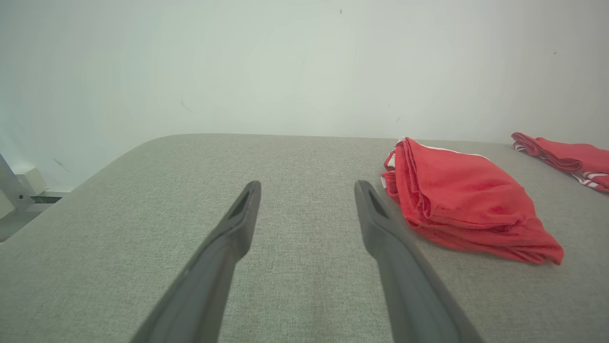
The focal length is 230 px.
<question>Distance of the red garment at (x=466, y=204) from the lens?
(1) 8.3 cm
(2) 22.5 cm
(3) 37.0 cm
(4) 13.7 cm</question>
<answer>(2)</answer>
<question>Estimate how far from the lens the surface at (x=542, y=313) is.
(1) 8.4 cm
(2) 18.3 cm</question>
<answer>(2)</answer>
<question>Of the two, the surface at (x=427, y=287) and the surface at (x=90, y=309), which is closest to the camera?
(1) the surface at (x=427, y=287)
(2) the surface at (x=90, y=309)</question>
<answer>(1)</answer>
